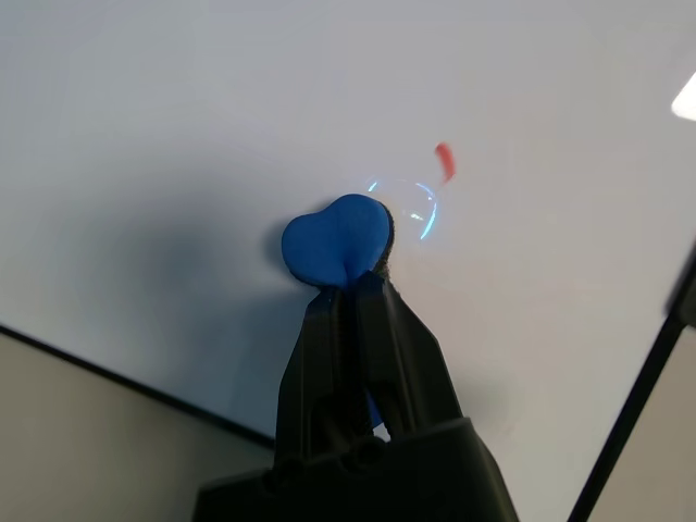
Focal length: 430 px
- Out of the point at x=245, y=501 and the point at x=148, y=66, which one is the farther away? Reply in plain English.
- That would be the point at x=148, y=66.
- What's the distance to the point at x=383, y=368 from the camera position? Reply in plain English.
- 0.086 m or so.
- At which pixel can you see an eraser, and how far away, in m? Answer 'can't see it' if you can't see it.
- x=334, y=239, 0.131 m
